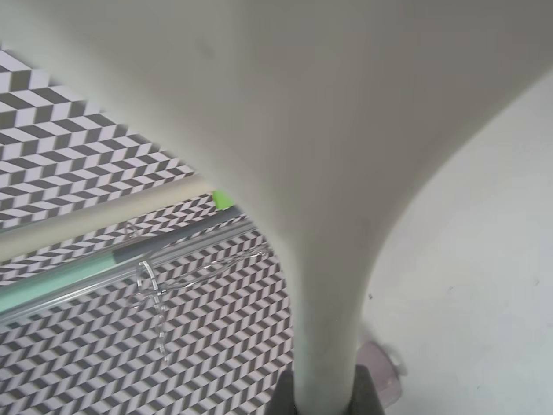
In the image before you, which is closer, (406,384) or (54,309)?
(406,384)

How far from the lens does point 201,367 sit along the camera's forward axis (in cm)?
73.0

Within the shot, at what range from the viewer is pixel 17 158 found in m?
0.481

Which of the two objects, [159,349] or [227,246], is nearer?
[159,349]

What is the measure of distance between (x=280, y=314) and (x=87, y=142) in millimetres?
583

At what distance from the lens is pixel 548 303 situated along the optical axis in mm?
222

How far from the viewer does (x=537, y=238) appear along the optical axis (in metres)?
0.215

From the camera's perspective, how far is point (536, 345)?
24.2 centimetres

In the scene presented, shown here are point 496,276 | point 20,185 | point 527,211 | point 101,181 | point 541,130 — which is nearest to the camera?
point 541,130

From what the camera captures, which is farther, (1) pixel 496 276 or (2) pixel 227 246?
(2) pixel 227 246

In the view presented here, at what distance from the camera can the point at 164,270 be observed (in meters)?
0.797

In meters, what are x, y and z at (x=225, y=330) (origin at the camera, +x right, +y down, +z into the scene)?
(-0.126, 0.294, 0.773)

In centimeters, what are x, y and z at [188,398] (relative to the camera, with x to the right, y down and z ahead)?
(-19.9, 41.0, 70.1)

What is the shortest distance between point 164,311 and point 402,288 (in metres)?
0.595

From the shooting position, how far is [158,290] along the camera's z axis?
30.07 inches

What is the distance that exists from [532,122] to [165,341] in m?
0.785

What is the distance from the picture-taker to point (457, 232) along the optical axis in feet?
0.921

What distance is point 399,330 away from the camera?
0.428 m

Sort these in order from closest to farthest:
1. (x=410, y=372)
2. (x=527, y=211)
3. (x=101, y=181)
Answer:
(x=527, y=211)
(x=410, y=372)
(x=101, y=181)

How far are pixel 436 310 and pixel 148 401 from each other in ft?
2.138

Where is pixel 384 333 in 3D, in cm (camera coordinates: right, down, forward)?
(17.8, 19.1, 47.0)

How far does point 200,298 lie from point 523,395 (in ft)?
2.221

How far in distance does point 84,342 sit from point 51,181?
363 millimetres
